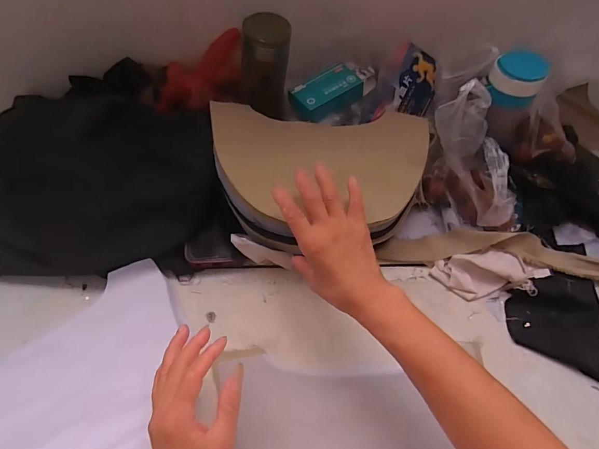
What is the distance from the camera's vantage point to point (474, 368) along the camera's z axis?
1.011ft

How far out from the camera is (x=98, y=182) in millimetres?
503

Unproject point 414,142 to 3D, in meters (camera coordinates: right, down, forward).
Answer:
(0.148, -0.106, 0.484)

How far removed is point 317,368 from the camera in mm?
422

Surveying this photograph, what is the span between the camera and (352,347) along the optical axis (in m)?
0.438

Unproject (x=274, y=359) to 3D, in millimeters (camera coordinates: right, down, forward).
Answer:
(-28, 153, 426)

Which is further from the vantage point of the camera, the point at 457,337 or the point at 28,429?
the point at 457,337

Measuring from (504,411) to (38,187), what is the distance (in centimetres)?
56.8

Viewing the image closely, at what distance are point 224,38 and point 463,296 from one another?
507 mm

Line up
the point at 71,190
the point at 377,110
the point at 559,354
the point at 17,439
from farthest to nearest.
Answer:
the point at 377,110
the point at 71,190
the point at 559,354
the point at 17,439

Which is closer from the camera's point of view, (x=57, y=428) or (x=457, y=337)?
(x=57, y=428)

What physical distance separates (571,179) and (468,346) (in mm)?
328

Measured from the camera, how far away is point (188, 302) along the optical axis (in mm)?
458

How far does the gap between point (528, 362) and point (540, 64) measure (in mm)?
360

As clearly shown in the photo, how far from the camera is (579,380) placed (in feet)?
1.408

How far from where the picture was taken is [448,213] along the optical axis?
0.528 m

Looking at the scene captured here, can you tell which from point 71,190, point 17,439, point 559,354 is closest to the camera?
point 17,439

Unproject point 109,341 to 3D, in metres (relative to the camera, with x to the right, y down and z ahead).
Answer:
(-0.207, 0.128, 0.410)

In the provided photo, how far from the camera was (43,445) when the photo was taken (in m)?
0.356

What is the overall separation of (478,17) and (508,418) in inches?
24.14

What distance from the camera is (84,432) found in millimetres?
363

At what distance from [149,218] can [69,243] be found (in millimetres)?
104

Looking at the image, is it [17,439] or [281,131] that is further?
[281,131]
